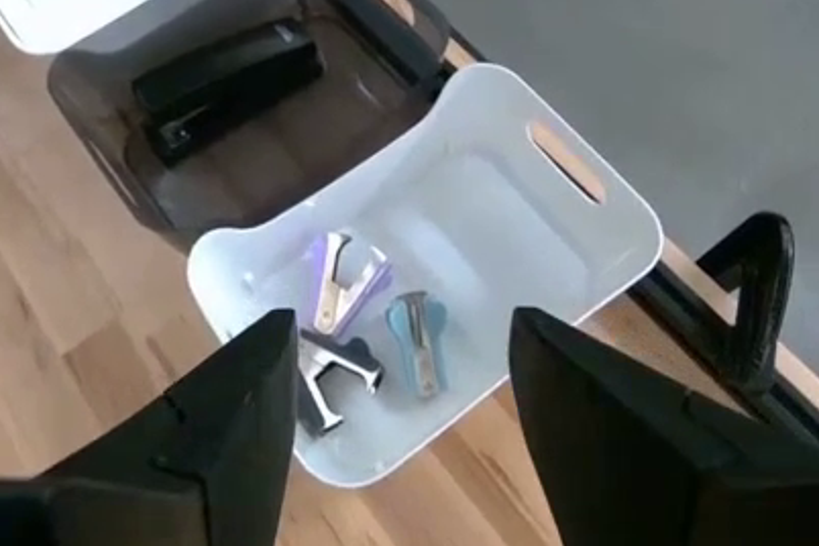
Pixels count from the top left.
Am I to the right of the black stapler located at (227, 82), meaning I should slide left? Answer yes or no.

Yes

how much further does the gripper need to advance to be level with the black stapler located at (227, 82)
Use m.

0.306

